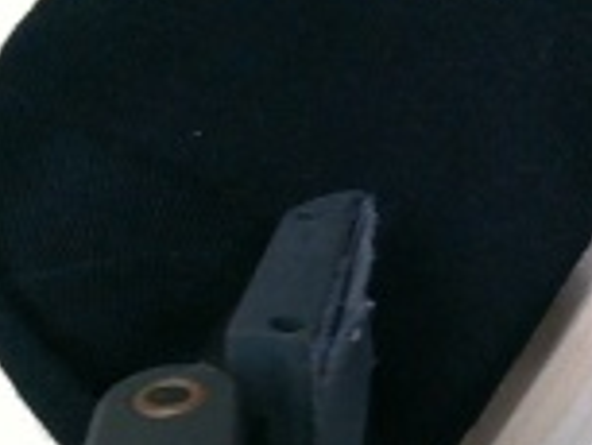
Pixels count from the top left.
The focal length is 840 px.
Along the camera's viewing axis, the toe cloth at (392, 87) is 10 cm out.
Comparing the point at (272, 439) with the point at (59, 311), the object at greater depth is the point at (59, 311).
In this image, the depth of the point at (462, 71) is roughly 10 cm.
